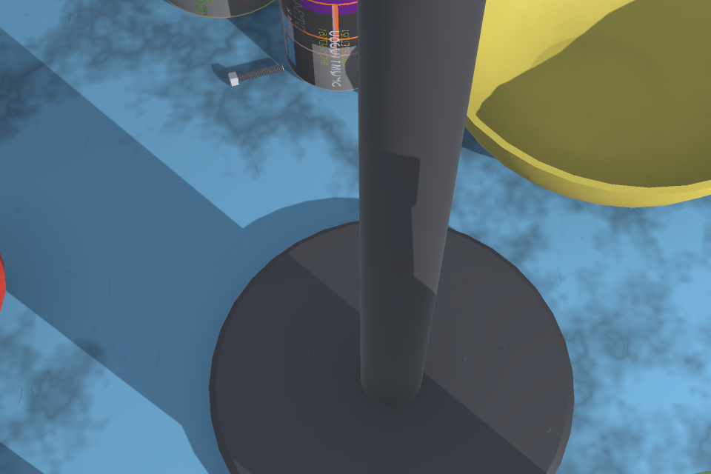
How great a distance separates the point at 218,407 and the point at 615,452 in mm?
155

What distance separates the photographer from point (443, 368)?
1.254 ft

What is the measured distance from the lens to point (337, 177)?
17.21 inches

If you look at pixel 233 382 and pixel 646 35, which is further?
pixel 646 35

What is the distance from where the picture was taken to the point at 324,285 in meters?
0.398

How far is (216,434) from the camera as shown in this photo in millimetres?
374

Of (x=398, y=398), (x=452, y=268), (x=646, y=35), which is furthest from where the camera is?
(x=646, y=35)

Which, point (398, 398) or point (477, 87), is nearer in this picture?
point (398, 398)

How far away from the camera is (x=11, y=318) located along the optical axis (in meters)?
0.408

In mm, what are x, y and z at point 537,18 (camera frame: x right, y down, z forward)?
(87, -104, 466)

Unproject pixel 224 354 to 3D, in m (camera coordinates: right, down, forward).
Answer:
(-0.052, 0.046, 0.385)

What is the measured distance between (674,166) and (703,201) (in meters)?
0.021

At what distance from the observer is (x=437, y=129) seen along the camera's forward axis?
0.203 m

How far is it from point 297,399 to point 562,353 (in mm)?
105

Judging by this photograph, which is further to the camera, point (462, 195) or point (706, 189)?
point (462, 195)

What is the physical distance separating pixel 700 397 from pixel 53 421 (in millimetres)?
258

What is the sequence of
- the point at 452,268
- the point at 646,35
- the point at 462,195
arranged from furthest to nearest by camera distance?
the point at 646,35, the point at 462,195, the point at 452,268

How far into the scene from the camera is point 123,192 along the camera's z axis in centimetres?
43.5

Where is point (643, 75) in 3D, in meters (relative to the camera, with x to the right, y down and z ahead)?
(0.134, -0.075, 0.456)

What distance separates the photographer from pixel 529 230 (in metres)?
0.425

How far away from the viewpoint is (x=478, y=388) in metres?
0.378

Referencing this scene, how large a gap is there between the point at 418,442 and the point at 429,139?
0.191 meters

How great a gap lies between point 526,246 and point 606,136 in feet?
0.217
